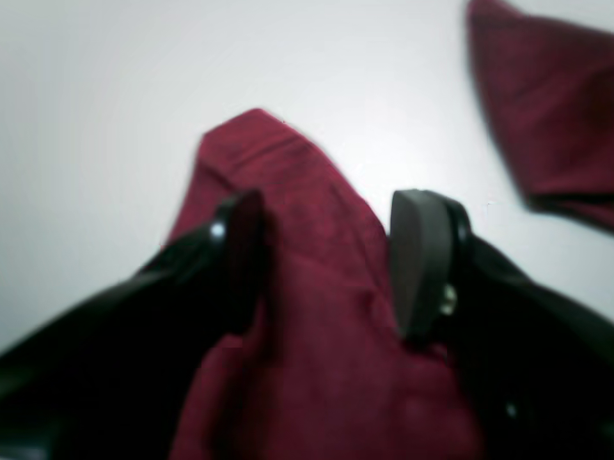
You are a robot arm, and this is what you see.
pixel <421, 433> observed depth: 10.0 centimeters.
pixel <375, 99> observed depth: 13.2 centimeters.
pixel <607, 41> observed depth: 10.6 centimeters.
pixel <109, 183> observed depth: 16.8 centimeters.
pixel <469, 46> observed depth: 12.4 centimeters.
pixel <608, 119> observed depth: 10.2 centimeters.
